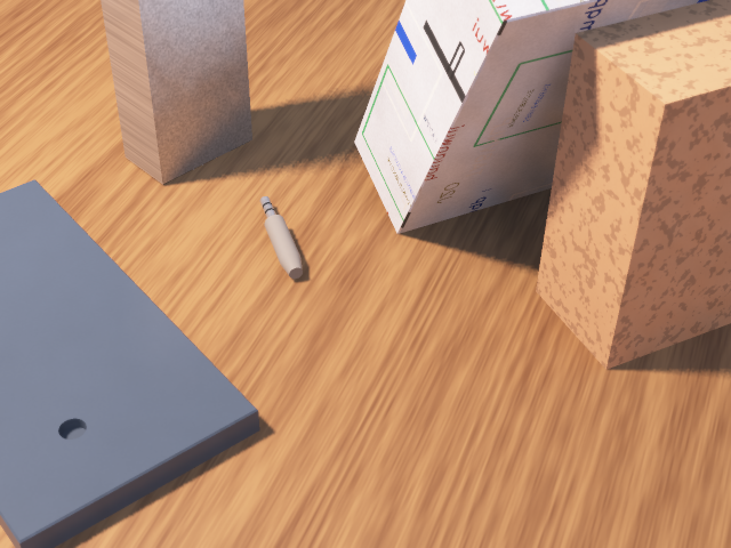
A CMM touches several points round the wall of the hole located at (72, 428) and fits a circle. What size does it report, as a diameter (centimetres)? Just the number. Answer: 0.8
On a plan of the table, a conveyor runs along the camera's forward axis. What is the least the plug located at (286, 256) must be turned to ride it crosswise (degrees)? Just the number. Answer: 72
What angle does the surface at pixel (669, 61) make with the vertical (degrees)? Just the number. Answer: 90
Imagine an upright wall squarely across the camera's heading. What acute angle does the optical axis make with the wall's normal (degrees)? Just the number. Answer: 41
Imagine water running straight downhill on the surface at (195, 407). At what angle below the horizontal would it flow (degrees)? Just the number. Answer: 0
